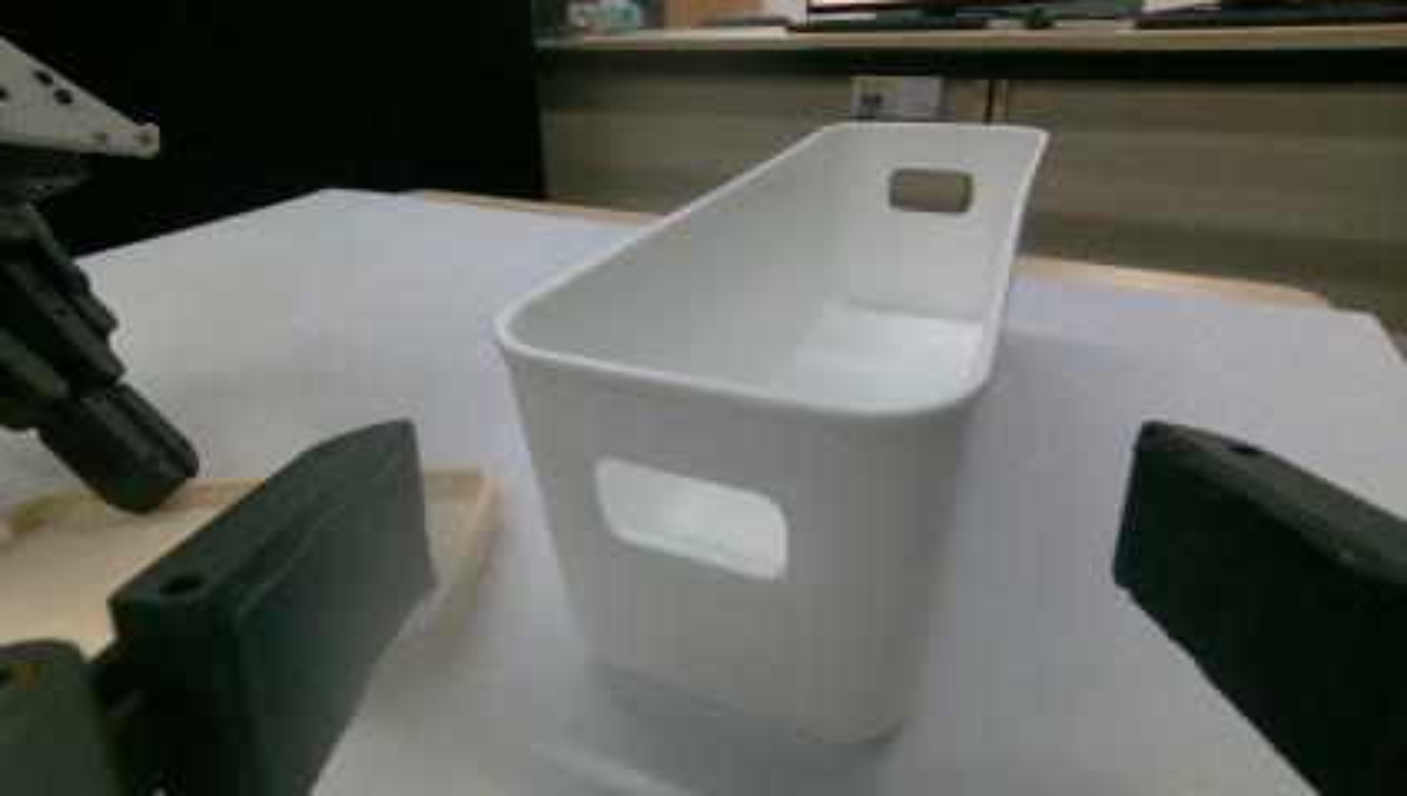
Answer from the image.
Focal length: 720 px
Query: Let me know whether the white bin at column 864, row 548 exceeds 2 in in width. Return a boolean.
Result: True
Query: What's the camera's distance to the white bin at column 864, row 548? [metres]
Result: 0.129 m.
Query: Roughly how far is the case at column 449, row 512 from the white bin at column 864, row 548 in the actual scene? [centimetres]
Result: 16.9 cm.
